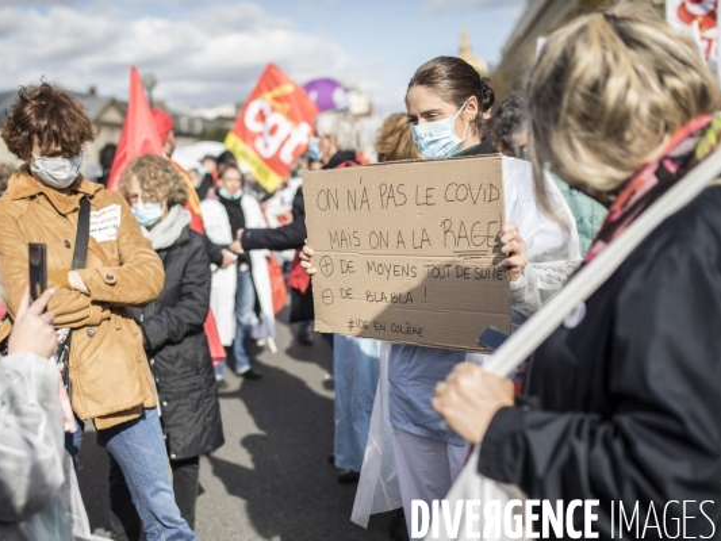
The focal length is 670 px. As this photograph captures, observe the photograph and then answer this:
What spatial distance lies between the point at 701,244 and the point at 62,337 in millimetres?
2176

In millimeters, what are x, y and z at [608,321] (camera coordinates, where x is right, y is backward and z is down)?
(427, -1157, 88)

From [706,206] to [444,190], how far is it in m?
1.05

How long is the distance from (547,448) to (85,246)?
199cm

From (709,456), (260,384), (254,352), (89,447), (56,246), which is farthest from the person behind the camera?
(254,352)

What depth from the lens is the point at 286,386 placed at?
637 cm

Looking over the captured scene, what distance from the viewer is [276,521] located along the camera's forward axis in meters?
3.74

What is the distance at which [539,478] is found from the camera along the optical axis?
1.15m

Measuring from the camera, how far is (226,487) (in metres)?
4.21

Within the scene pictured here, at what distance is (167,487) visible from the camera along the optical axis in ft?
8.92

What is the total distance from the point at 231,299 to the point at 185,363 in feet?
11.8

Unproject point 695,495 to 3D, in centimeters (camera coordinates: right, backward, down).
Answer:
(54, -109, 36)

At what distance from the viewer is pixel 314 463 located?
454cm

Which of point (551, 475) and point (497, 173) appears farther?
point (497, 173)

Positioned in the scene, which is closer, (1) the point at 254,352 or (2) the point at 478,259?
(2) the point at 478,259

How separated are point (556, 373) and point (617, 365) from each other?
146mm

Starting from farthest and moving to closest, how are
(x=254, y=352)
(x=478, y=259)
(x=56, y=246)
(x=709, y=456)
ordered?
(x=254, y=352)
(x=56, y=246)
(x=478, y=259)
(x=709, y=456)

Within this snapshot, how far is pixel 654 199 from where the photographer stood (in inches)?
47.4

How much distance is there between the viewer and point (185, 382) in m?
3.19

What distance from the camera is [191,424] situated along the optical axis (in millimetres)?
3189

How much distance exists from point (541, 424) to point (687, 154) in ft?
1.79

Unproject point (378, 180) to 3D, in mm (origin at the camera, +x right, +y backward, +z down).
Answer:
(60, -2289, -307)
